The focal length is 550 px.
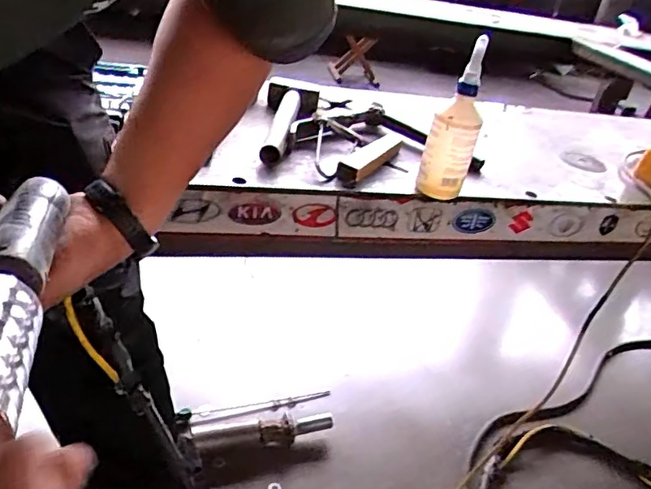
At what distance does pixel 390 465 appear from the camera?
3.672 ft

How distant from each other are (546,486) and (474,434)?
0.528ft

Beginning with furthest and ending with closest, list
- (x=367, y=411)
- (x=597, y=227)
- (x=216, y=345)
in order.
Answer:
(x=216, y=345)
(x=367, y=411)
(x=597, y=227)

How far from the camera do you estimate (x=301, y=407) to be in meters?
1.15

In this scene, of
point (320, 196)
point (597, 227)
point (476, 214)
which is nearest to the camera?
point (320, 196)

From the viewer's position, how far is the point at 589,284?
6.766 feet

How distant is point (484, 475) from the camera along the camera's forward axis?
104.9 centimetres

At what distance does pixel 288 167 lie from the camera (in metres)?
0.87

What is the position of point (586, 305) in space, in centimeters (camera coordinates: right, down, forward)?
(96.2, 22.6, 203.9)

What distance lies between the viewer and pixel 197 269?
5.062 feet

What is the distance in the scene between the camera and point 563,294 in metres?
2.23

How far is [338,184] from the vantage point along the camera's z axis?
841 millimetres

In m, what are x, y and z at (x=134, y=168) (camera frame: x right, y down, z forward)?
(-0.150, -0.059, 0.433)

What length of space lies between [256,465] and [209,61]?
85.0 cm

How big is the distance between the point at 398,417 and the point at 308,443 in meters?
0.26

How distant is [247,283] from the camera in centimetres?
156.8

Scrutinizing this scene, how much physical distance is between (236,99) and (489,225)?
0.65 meters

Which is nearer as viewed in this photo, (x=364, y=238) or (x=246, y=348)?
(x=364, y=238)

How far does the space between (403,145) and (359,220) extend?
184 millimetres

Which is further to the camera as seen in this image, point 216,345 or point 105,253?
point 216,345

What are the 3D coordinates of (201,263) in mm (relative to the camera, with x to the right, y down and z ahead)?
(-348, 54, 1553)

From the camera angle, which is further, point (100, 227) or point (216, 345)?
point (216, 345)

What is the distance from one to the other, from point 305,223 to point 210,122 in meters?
0.45
